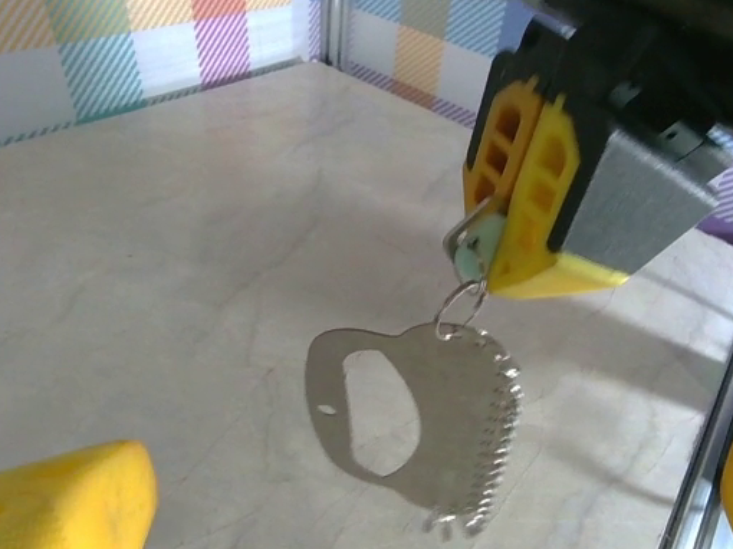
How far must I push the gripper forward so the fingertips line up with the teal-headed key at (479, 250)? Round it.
8 centimetres
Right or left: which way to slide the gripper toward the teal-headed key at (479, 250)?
Right
